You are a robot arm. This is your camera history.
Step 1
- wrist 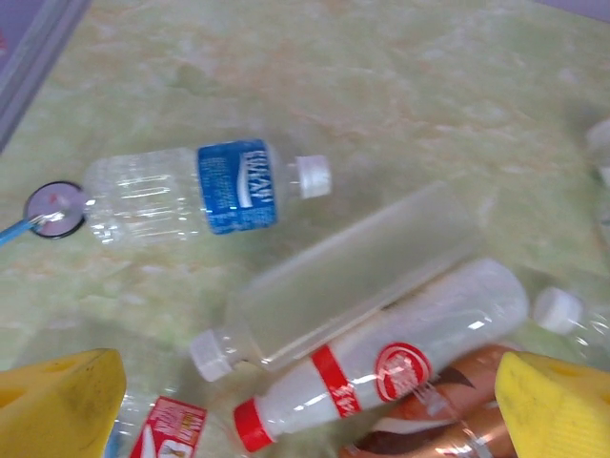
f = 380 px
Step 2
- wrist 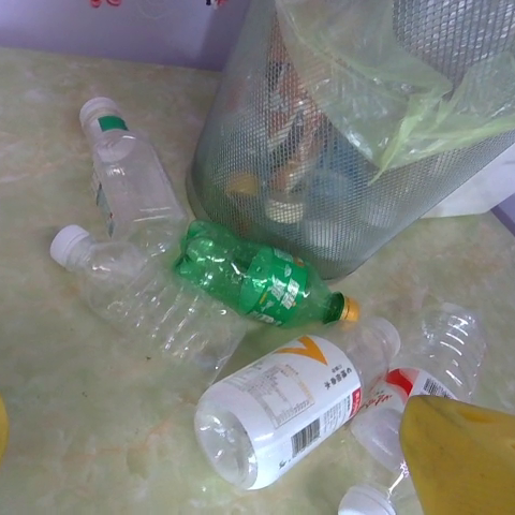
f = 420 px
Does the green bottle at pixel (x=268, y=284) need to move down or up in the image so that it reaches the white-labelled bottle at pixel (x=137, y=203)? up
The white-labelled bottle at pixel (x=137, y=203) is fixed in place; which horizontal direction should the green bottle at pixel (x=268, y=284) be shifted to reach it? left
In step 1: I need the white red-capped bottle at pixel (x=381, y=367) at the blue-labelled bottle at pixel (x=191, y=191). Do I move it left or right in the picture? left
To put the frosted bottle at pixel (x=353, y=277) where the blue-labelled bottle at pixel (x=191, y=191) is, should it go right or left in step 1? left
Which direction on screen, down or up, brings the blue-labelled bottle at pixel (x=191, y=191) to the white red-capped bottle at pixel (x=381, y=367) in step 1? down
